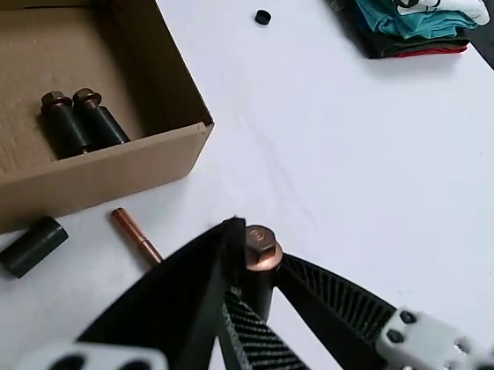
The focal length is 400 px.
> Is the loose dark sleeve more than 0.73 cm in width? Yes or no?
Yes.
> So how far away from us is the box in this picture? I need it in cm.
About 23.6 cm from the camera.
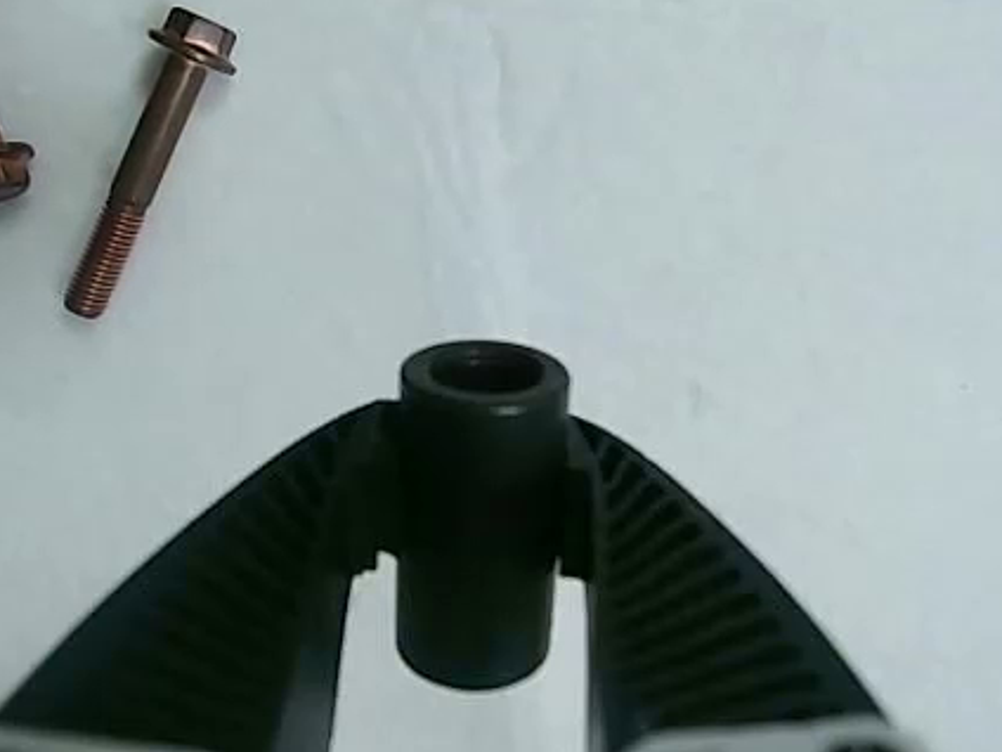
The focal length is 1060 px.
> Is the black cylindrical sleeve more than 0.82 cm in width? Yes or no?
Yes.
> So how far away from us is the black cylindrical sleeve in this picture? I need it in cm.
About 12.3 cm from the camera.
